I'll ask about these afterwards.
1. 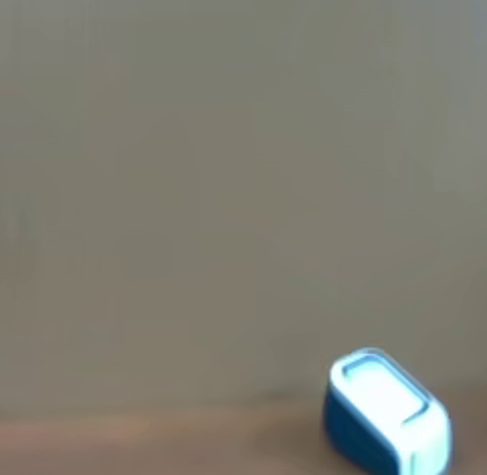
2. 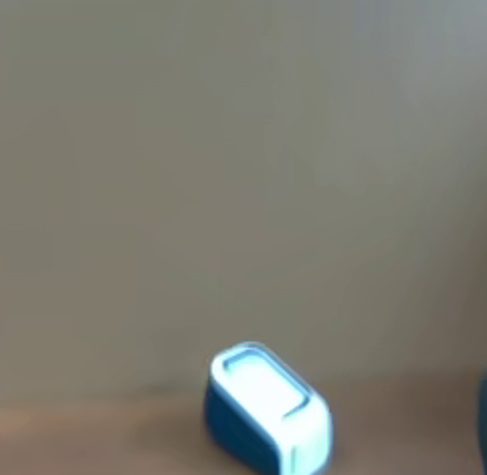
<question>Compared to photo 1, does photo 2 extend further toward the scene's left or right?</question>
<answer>right</answer>
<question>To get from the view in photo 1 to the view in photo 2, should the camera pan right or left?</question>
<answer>right</answer>
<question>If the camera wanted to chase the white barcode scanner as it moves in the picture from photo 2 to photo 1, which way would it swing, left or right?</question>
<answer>right</answer>
